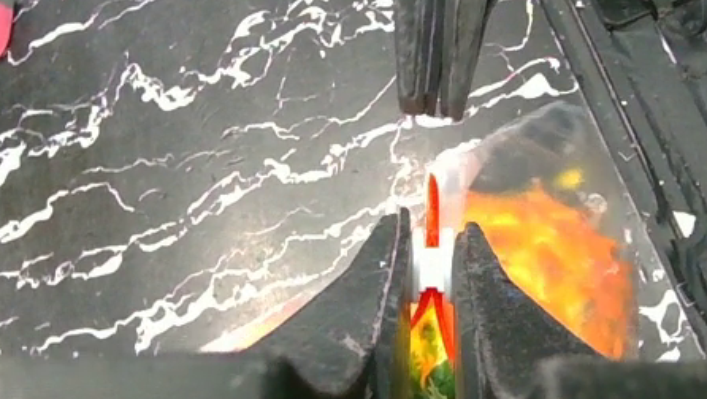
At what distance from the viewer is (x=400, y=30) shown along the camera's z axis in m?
0.134

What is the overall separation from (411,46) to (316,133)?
0.330 m

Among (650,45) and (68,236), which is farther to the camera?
(68,236)

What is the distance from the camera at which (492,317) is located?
91 mm

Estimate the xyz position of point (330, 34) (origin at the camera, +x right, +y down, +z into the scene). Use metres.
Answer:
(-0.015, -0.115, 0.475)

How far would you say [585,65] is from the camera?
40.8 centimetres

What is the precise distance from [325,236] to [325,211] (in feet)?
0.054

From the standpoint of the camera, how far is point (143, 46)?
1.730ft

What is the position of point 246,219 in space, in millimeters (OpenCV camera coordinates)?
(-68, 12, 466)

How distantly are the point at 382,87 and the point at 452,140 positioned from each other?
6.1 cm

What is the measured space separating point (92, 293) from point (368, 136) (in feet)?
0.712

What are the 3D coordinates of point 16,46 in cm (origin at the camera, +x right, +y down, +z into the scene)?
(-26.4, -12.2, 57.0)

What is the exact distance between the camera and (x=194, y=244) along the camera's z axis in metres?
0.475

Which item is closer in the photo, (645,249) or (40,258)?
(645,249)

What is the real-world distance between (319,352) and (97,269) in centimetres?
44.9

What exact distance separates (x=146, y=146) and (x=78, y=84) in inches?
3.34

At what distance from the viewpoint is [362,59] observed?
18.18 inches

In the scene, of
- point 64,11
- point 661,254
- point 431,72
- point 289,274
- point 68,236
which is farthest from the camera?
point 64,11

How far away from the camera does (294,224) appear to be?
453 millimetres

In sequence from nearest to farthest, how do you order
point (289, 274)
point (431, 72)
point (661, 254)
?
point (431, 72) → point (661, 254) → point (289, 274)

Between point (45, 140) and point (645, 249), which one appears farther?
point (45, 140)

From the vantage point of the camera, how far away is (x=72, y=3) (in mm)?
561

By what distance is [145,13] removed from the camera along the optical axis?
53.4cm
